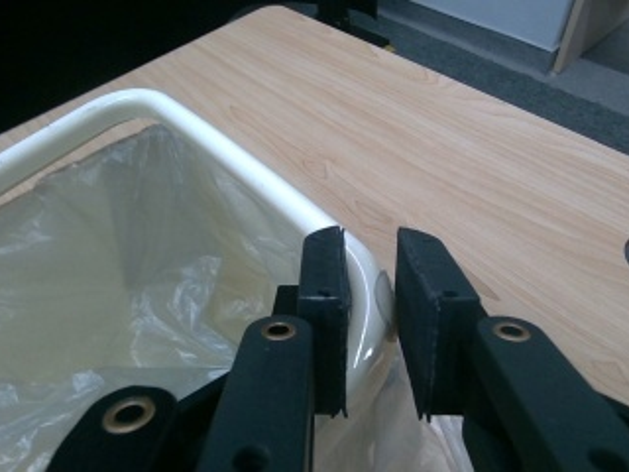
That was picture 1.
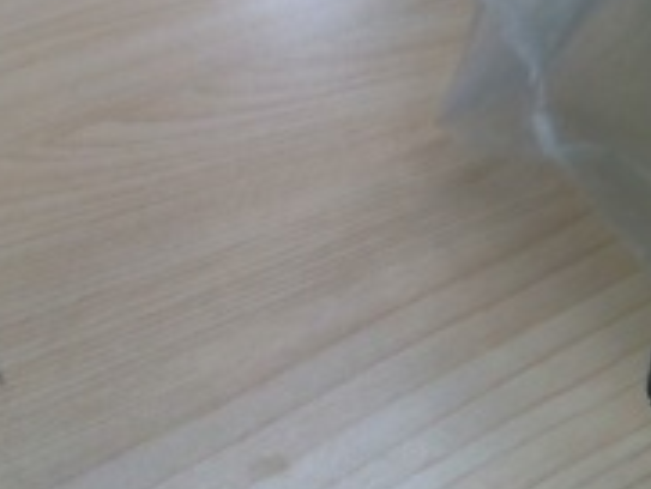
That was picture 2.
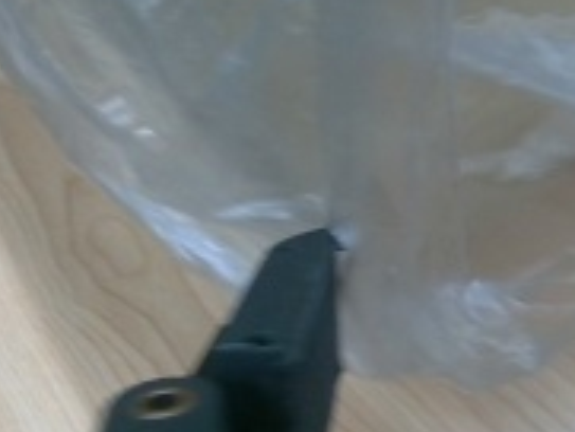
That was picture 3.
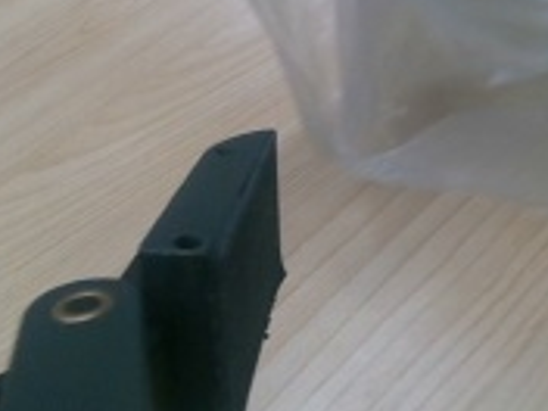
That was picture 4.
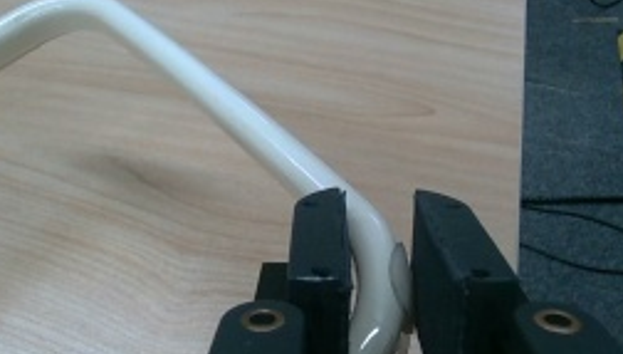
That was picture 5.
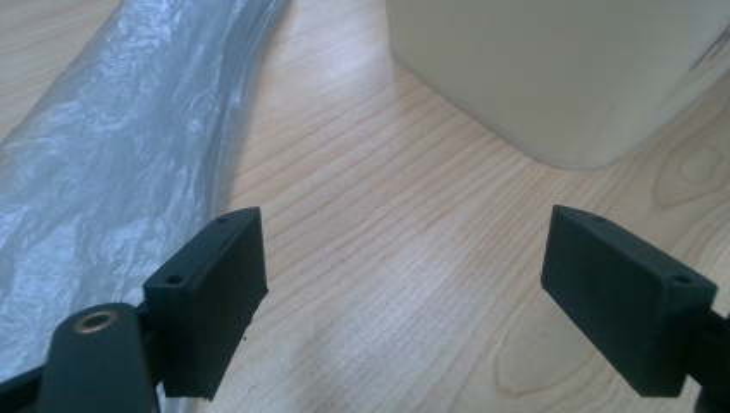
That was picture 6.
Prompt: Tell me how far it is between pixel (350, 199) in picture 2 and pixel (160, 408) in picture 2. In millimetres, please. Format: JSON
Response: {"value_mm": 86}

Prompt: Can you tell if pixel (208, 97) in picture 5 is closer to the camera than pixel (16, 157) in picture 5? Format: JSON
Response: {"value": true}

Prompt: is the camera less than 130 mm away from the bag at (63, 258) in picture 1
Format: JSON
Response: {"value": false}

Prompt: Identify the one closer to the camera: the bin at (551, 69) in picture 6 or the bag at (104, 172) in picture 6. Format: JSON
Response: {"value": "bin"}

